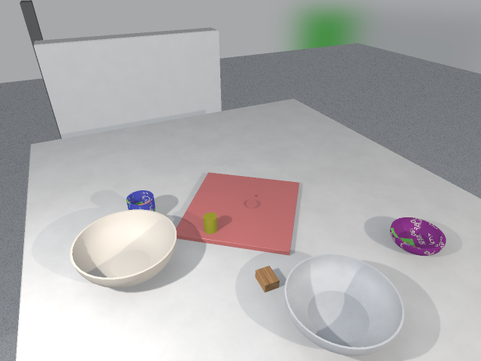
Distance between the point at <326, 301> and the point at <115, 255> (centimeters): 32.8 cm
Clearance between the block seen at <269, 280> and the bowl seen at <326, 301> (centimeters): 1.9 cm
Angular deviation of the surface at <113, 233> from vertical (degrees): 37°
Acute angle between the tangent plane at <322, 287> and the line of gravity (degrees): 65°
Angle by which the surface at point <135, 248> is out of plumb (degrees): 84°
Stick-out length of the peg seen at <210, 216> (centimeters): 2.9 cm
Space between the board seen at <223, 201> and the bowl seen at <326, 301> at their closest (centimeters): 5.5 cm
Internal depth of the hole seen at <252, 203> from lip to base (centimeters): 0.4 cm
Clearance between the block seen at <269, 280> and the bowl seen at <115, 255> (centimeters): 12.2 cm
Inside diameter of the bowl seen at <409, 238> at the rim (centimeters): 7.3 cm
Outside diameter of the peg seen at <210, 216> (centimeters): 2.3 cm
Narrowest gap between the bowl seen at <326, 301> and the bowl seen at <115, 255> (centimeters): 16.4 cm
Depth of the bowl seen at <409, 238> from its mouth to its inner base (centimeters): 2.0 cm
